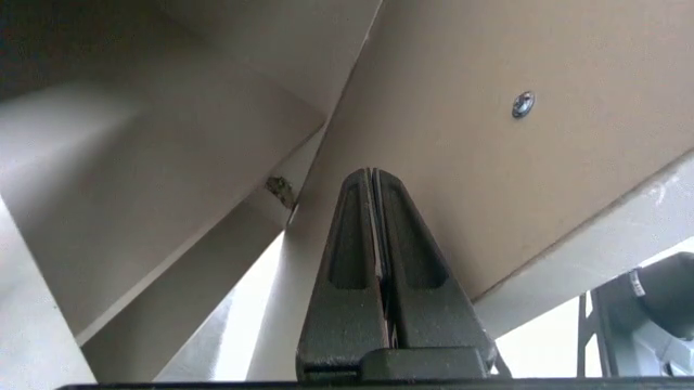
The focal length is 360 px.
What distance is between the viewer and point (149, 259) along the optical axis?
27.5 centimetres

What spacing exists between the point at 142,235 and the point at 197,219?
1.76 inches

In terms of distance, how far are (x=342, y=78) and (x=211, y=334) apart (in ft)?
1.74

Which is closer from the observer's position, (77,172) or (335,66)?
(77,172)

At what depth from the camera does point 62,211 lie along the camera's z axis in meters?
0.27

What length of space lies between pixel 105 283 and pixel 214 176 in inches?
5.15

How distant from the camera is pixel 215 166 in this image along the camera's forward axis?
13.78 inches

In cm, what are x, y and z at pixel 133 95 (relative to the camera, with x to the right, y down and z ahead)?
(-21.4, -10.5, 35.7)

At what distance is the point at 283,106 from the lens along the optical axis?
0.44 metres

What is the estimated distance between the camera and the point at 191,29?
44.8 centimetres

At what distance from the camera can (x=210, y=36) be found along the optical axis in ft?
1.46

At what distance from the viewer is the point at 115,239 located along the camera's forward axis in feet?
0.89

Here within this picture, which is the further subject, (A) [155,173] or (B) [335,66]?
(B) [335,66]

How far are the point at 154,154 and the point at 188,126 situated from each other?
5.1cm

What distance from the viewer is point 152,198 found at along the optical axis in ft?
1.00

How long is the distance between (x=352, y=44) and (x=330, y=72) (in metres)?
0.05

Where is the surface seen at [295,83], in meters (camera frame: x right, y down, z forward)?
(-0.063, -0.148, 0.455)

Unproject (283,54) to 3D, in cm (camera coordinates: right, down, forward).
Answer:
(-7.5, -17.7, 43.0)

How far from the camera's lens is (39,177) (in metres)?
0.27

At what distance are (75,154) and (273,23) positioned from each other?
24.7 centimetres

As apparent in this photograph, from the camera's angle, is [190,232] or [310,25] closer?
[190,232]
